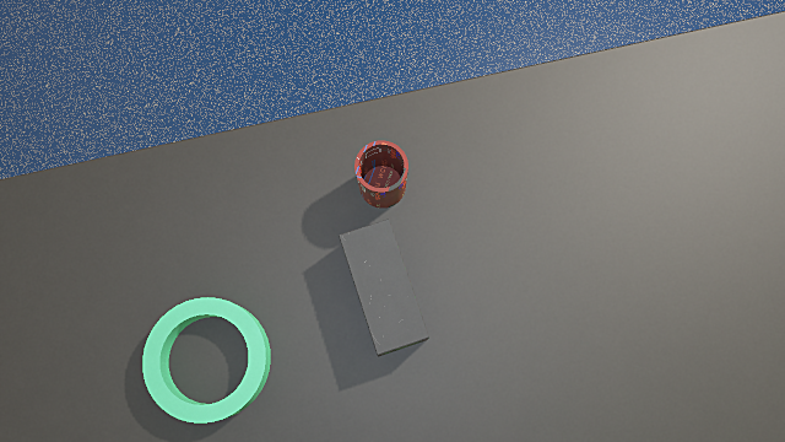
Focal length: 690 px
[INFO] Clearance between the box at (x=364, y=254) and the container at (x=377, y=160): 1.9 cm
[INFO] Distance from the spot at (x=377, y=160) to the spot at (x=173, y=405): 27.6 cm
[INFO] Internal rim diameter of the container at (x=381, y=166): 3.9 cm
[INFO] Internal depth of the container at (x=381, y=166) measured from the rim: 5.9 cm
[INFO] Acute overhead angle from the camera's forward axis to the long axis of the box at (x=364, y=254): 18°
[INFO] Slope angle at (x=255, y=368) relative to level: 0°
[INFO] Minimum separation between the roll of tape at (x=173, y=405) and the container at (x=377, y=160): 14.6 cm
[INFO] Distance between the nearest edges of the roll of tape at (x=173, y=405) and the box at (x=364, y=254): 8.9 cm
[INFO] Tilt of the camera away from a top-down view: 13°
